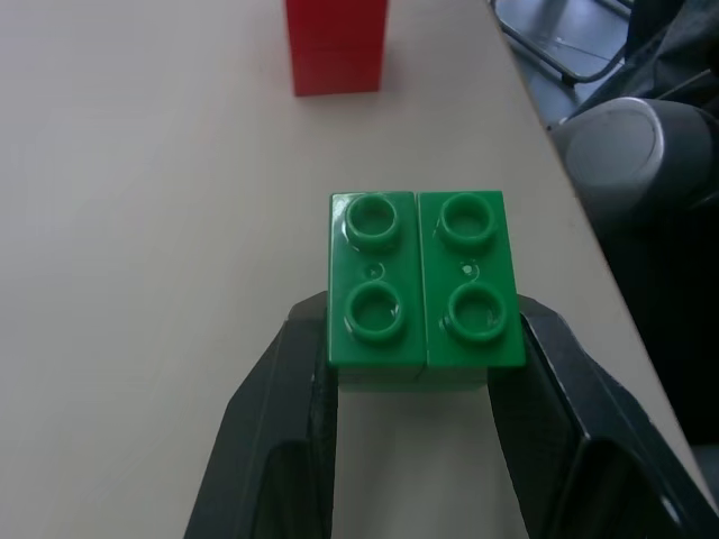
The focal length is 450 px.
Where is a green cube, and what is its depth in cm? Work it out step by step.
Position in the image: (375, 311)
Edges: (329, 290), (420, 286)
Apparent span = √((420 - 329)² + (290 - 286)²) = 91 px
Real span ≈ 1.6 cm
Depth = focal length · real span / apparent span = 450 · 1.6 / 91 = 7.9 cm
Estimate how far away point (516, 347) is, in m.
0.072
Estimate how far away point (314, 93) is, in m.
0.151
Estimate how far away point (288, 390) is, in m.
0.065
